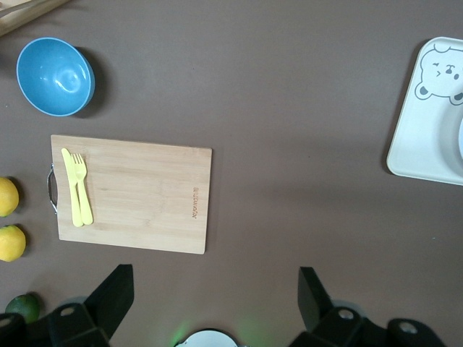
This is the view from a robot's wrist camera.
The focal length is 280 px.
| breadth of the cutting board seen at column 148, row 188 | 33 cm |
